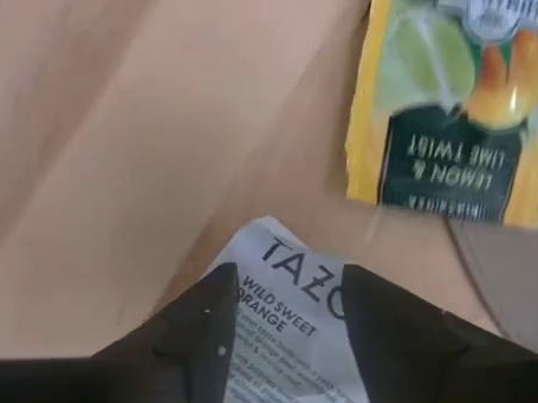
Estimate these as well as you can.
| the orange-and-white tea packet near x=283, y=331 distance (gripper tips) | 1.5 centimeters |
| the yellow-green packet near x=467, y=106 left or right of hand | Right |
